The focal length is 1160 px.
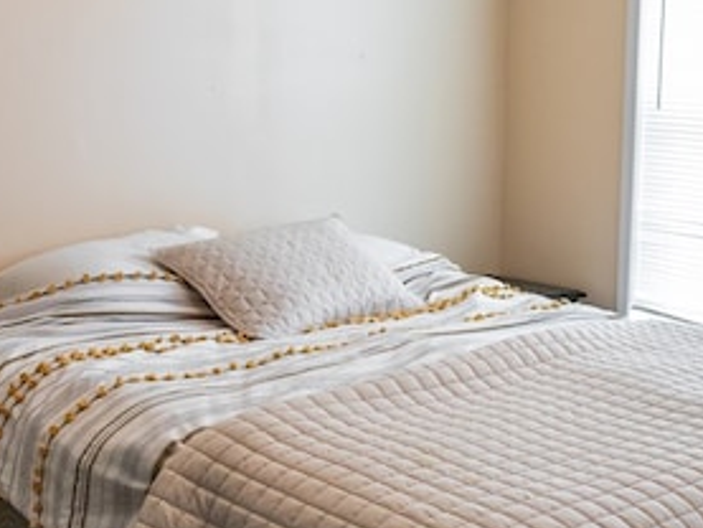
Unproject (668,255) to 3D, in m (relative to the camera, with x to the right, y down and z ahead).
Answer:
(1.04, -0.03, 3.72)

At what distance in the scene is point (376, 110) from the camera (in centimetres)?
374

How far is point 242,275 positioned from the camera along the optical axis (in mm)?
2847

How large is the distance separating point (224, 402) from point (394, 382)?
1.08ft

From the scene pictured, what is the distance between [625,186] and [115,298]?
5.87ft

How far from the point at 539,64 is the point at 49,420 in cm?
232

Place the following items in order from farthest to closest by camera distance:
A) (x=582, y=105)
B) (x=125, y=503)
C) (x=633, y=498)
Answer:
(x=582, y=105) > (x=125, y=503) > (x=633, y=498)

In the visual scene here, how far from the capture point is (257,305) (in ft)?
9.16

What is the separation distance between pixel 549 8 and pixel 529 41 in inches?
5.4

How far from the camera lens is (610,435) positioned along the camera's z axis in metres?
2.01

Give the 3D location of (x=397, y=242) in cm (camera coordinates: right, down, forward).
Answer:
(15, -7, 365)

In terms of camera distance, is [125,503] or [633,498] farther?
[125,503]

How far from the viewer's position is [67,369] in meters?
2.44

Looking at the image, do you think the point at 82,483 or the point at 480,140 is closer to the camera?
the point at 82,483

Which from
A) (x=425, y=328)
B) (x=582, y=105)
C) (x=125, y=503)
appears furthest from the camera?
(x=582, y=105)

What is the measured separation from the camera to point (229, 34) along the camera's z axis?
132 inches

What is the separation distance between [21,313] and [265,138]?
3.31ft

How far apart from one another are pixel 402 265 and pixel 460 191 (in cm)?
81

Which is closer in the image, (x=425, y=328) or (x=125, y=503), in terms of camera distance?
(x=125, y=503)

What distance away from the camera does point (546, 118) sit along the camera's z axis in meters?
3.99

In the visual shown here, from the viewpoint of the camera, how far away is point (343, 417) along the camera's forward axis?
6.82 ft

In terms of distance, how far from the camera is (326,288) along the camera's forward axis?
9.50 ft

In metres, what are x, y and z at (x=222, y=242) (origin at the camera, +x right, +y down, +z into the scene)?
(-0.32, -0.05, 2.96)
